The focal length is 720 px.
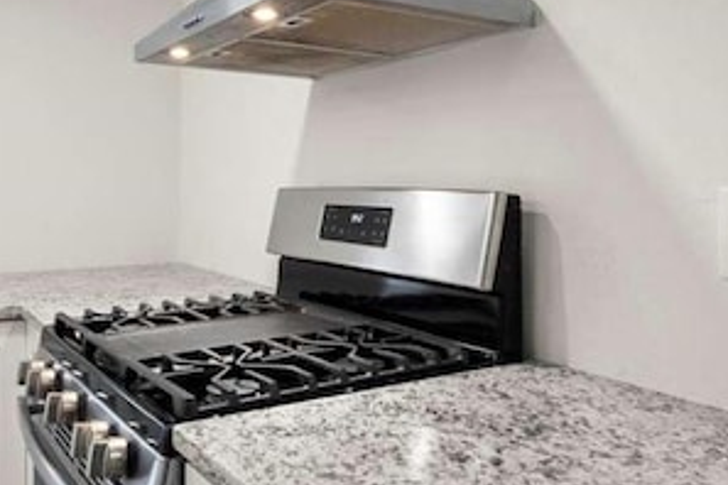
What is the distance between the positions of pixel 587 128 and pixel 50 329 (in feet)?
3.67

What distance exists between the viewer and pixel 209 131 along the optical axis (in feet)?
7.98

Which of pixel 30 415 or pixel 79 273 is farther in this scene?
pixel 79 273

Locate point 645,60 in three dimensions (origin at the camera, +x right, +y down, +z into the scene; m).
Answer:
(0.42, -0.28, 1.10)

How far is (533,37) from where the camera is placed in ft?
4.17

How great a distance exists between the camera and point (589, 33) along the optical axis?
1.18 m

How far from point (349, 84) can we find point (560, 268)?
2.51ft

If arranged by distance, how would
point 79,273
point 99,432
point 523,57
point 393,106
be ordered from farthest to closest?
point 79,273
point 393,106
point 523,57
point 99,432

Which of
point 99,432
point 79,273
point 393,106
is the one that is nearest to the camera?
point 99,432

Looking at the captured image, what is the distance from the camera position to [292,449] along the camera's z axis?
82 centimetres

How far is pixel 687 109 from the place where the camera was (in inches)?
41.3

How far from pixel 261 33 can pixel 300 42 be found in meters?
0.14

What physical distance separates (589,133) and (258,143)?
3.91ft

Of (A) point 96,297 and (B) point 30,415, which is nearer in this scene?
(B) point 30,415

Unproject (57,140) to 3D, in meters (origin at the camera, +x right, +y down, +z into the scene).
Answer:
(-1.04, -0.35, 2.38)

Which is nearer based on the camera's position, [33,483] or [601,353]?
[601,353]

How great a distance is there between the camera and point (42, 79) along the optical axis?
2.33 metres

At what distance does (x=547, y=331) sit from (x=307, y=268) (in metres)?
0.62

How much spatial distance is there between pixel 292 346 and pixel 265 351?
59mm

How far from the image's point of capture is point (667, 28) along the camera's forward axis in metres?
1.07

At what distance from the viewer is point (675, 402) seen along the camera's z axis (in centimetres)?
105

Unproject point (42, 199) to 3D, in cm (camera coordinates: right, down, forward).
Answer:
(-108, -15, 236)

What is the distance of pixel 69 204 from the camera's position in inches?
95.2
